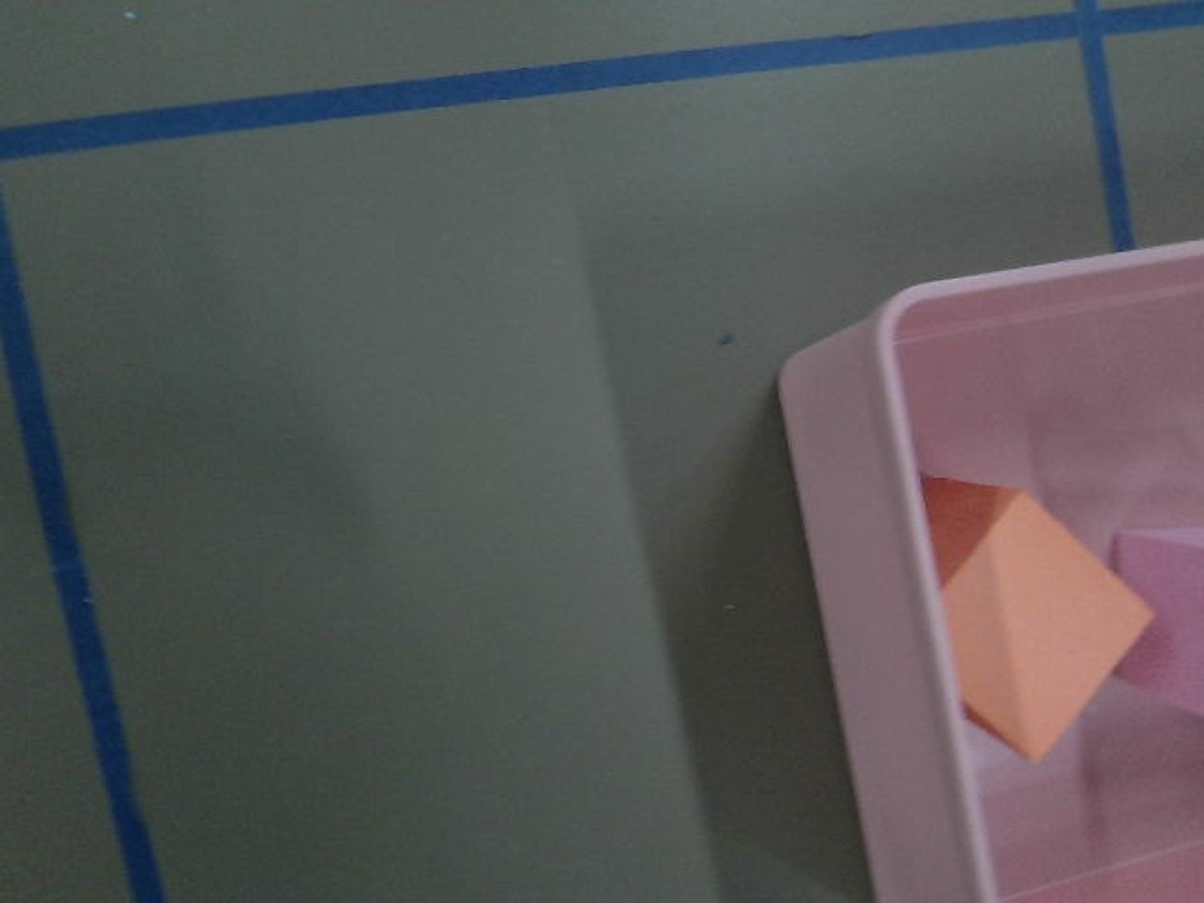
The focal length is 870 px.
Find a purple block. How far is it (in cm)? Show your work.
Pixel: (1159, 563)
Endpoints: (1159, 529), (1159, 695)
Span in the image = 695 − 529 = 166 px
Actual span ≈ 6.2 cm
Depth = focal length × actual span / span in the image = 870 × 6.2 / 166 = 32.5 cm
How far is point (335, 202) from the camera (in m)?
0.30
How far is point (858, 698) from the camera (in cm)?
29.3
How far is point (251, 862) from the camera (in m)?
0.30
